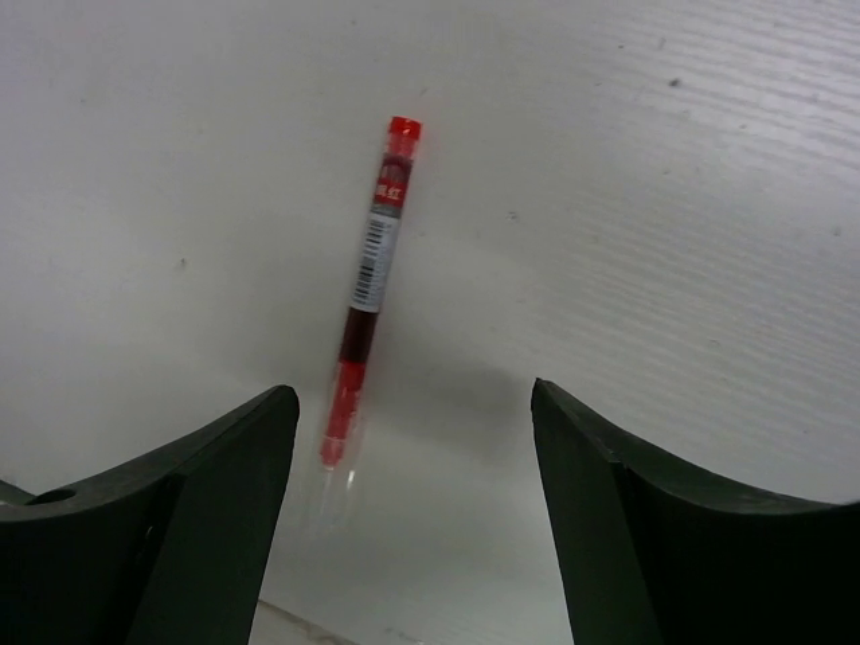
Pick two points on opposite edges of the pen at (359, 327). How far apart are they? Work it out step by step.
Actual size: about 11.9 cm
Edges: (328, 468), (406, 118)
Size in the image = sqrt((406 - 328)^2 + (468 - 118)^2) = 359 px
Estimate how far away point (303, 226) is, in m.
0.171
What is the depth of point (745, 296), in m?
0.151
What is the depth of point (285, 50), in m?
0.161
